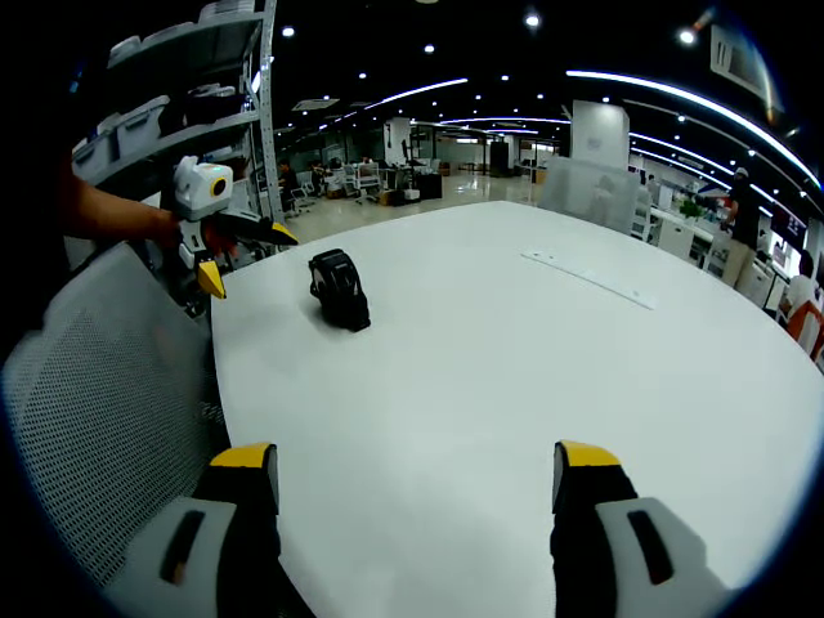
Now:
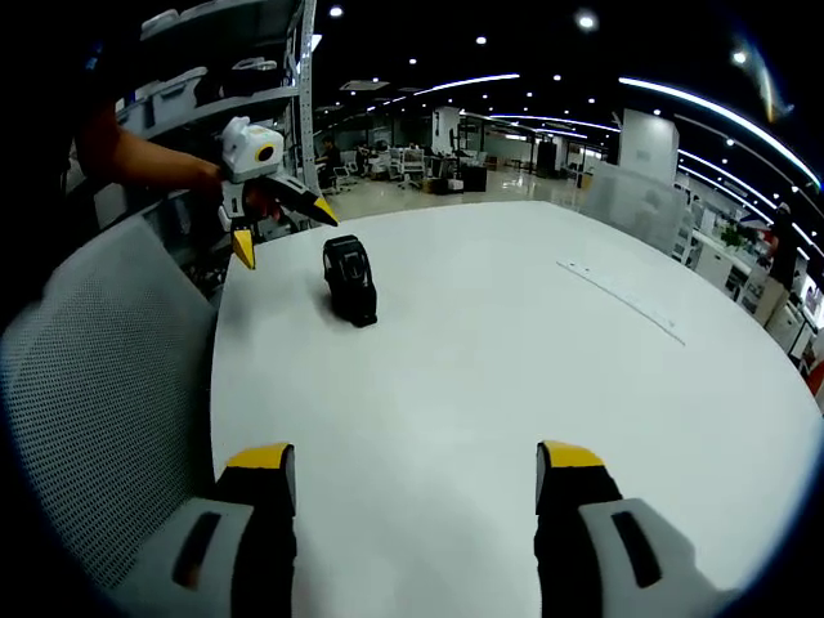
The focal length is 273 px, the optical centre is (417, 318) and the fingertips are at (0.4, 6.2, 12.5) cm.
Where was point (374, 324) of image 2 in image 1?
[368, 329]
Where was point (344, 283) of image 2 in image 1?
[336, 294]
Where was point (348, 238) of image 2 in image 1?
[335, 252]
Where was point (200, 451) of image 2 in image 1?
[203, 461]
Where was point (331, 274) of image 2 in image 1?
[322, 287]
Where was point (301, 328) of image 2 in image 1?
[298, 341]
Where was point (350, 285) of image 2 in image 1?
[342, 294]
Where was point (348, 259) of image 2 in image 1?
[339, 270]
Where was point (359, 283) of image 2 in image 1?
[350, 292]
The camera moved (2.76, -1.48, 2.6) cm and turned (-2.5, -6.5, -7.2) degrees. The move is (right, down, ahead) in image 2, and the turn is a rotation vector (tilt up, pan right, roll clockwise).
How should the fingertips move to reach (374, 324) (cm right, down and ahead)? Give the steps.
In image 1: (368, 329)
Lens distortion: small
With the camera's turn undone = (368, 329) rotated by (2.5, 6.5, 7.2) degrees = (399, 313)
Parallax in x = 399 - 374 = 25 px
Pixels from centre = 399 - 417 = -18 px
Depth = (focal length · move right - pixels from centre · move ahead) / parallax = (273 · 2.76 - (-18) · 2.6) / 25 = (753.48 - (-46.8)) / 25 = 800.28 / 25 = 32.0 cm
Right of the camera = (x - centre x) · depth / focal length = (374 - 417) · 32.0 / 273 = -5.0 cm
Down from the camera = (y - centre y) · depth / focal length = (324 - 318) · 32.0 / 273 = 0.7 cm
Offset = (right, down, depth) - fingertips = (-5.0, 0.7, 32.0) - (0.4, 6.2, 12.5) = (-5.4, -5.5, 19.5) cm
If I closed now, would that point be between the fingertips? no
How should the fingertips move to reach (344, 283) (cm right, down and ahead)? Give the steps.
In image 1: (336, 294)
Lens distortion: small
With the camera's turn undone = (336, 294) rotated by (2.5, 6.5, 7.2) degrees = (373, 275)
Parallax in x = 373 - 344 = 29 px
Pixels from centre = 373 - 417 = -44 px
Depth = (focal length · move right - pixels from centre · move ahead) / parallax = (273 · 2.76 - (-44) · 2.6) / 29 = (753.48 - (-114.4)) / 29 = 867.88 / 29 = 29.9 cm
Right of the camera ≈ -8.2 cm
Down from the camera ≈ -3.9 cm
Offset = (right, down, depth) - fingertips = (-8.2, -3.9, 29.9) - (0.4, 6.2, 12.5) = (-8.6, -10.1, 17.4) cm
If I closed now, would that point be between the fingertips? no
